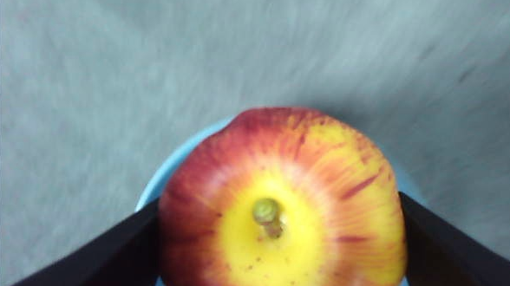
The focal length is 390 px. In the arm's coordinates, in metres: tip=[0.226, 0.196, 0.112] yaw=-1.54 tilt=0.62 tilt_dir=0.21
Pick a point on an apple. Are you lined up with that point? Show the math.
Apple: pixel (282, 223)
Where the gripper would land if lowered straight down: (283, 207)
Offset right in the image ~ 0.003 m
Offset up in the image ~ -0.003 m
Image right, in the arm's axes = (cos(yaw), sin(yaw)) = (cos(-1.54), sin(-1.54)) = (0.031, -1.000)
Image up, in the arm's axes = (-sin(yaw), cos(yaw)) = (1.000, 0.031)
Move = offset right * image right + offset up * image up = 0.003 * (0.031, -1.000) + (-0.003) * (1.000, 0.031) = (-0.003, -0.003) m
New position = tip + move = (0.226, 0.196) + (-0.003, -0.003) = (0.223, 0.193) m
Length of the move = sqrt((-0.003)**2 + (-0.003)**2) = 0.004 m
Lined up (within 0.02 m)? 0.004 < 0.02, so yes
